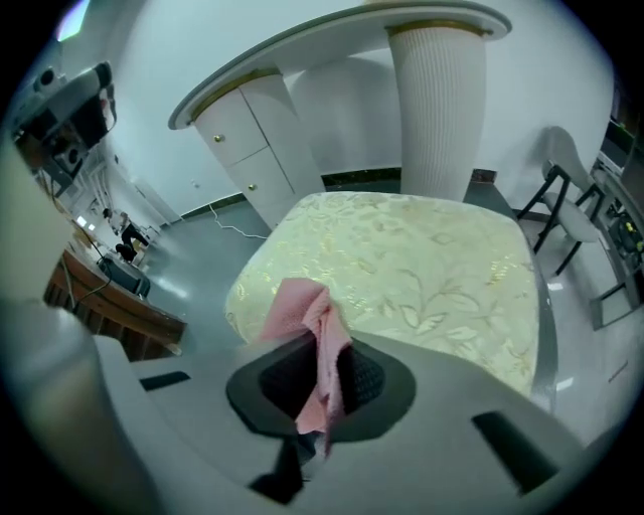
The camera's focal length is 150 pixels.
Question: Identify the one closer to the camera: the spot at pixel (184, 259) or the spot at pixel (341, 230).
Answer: the spot at pixel (341, 230)

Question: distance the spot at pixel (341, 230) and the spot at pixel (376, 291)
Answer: about 3.2 inches

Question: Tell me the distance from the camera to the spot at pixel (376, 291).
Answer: about 4.8 inches

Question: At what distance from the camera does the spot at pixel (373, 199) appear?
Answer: about 7.4 inches

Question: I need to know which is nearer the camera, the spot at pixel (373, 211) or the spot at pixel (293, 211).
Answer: the spot at pixel (373, 211)

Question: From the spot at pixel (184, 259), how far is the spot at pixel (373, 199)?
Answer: about 76.2 inches

